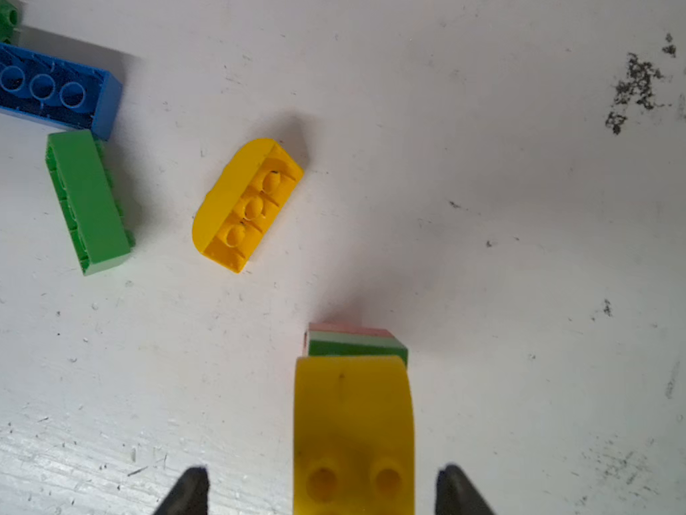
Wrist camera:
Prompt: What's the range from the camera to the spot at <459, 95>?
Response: roughly 26.4 cm

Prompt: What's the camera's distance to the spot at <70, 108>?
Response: roughly 22.5 cm

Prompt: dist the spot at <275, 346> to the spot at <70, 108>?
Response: roughly 16.0 cm

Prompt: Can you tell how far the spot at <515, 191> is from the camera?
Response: roughly 26.7 cm

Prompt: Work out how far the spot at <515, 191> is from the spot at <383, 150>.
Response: roughly 8.1 cm

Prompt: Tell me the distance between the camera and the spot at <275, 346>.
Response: roughly 25.3 cm

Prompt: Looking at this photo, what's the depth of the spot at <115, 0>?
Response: roughly 24.7 cm

